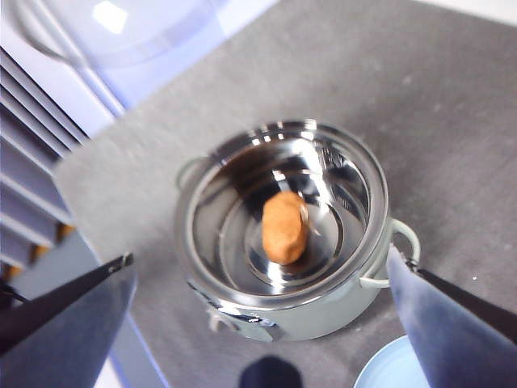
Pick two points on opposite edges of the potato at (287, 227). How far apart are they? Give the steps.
Real span ≈ 5.9 cm
Endpoints: (261, 227), (309, 227)
Span in the image = 309 - 261 = 48 px
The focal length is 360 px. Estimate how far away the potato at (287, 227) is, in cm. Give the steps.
Distance from the camera = focal length * real span / span in the image = 360 * 5.9 / 48 = 44.2 cm
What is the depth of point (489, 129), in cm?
52.6
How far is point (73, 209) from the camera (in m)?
0.652
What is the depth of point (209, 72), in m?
0.781
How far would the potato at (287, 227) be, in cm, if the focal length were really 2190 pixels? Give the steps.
Distance from the camera = focal length * real span / span in the image = 2190 * 5.9 / 48 = 269.2 cm
